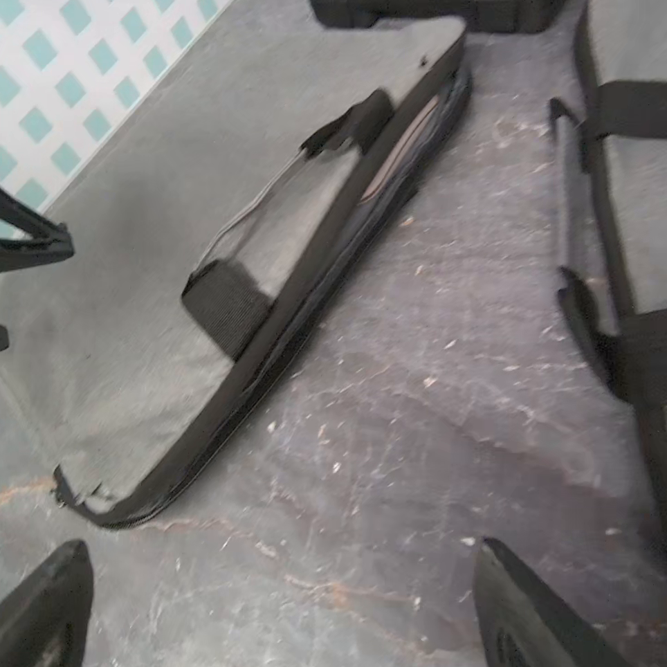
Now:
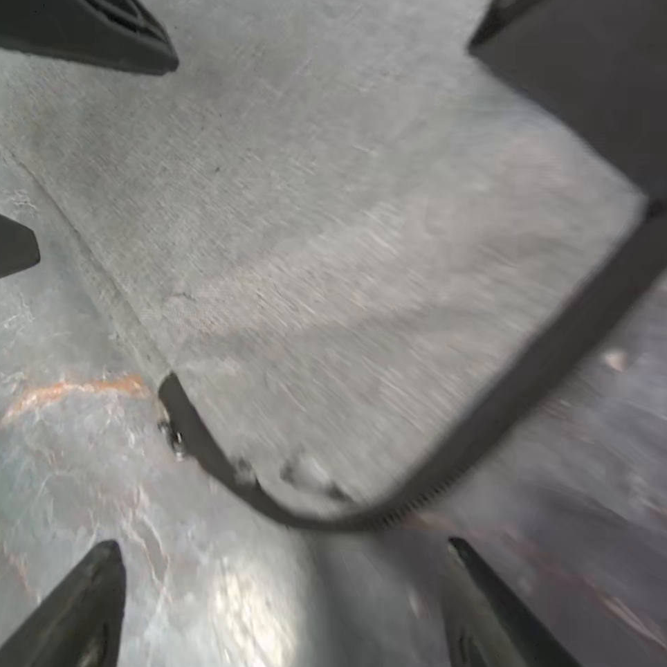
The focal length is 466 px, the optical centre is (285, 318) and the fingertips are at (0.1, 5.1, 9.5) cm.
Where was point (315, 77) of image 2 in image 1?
[136, 305]
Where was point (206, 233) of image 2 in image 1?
[78, 391]
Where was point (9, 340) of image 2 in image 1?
out of view
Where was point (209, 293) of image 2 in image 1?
[76, 420]
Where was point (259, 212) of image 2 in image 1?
[102, 378]
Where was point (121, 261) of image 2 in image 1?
[39, 411]
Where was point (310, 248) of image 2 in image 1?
[117, 393]
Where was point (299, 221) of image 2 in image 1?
[114, 380]
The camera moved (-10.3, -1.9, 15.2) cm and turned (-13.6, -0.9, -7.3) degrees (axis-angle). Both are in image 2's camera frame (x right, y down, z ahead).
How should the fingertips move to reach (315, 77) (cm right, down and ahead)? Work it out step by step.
In image 1: (136, 305)
Lens distortion: small
Corrected for the turn = (136, 305) rotated by (13.6, 0.9, 7.3) degrees = (148, 173)
Parallax in x = 148 − 315 = -167 px
Pixels from centre = 148 − 285 = -137 px
Depth = (focal length × move right − pixels from centre × move ahead) ÷ parallax = (466 × (-10.3) − (-137) × 15.2) ÷ (-167) = (-4799.8 − (-2082.4)) ÷ (-167) = -2717.4 ÷ (-167) = 16.3 cm
Right of the camera ≈ 1.0 cm
Down from the camera ≈ -7.9 cm
From the fingertips = (right, down, depth) − fingertips = (1.0, -7.9, 16.3) − (0.1, 5.1, 9.5) = (0.9, -13.0, 6.8) cm
Between the fingers? no
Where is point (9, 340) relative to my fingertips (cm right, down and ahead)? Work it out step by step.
In image 1: out of view, so can't triangulate
Depth ≈ 21.7 cm
Right of the camera = (x − centre x) × depth ÷ focal length = (9 − 285) × 21.7 ÷ 466 = -12.9 cm
Down from the camera = (y − centre y) × depth ÷ focal length = (340 − 318) × 21.7 ÷ 466 = 1.0 cm
From the fingertips = (right, down, depth) − fingertips = (-12.9, 1.0, 21.7) − (0.1, 5.1, 9.5) = (-13.0, -4.1, 12.2) cm
Between the fingers? no
